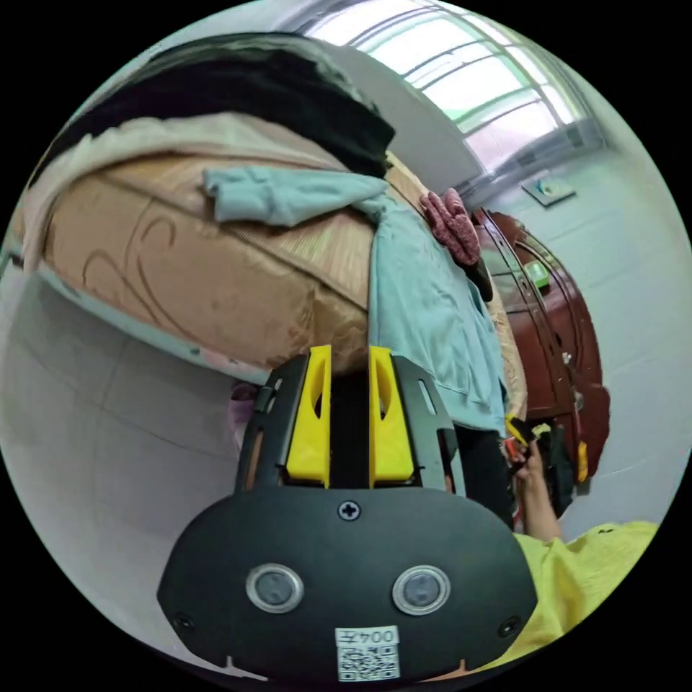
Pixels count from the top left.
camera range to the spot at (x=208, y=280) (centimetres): 22
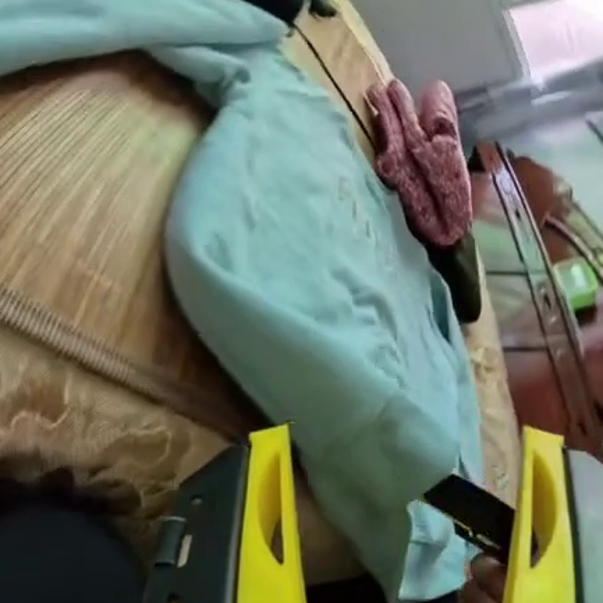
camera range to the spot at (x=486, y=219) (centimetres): 180
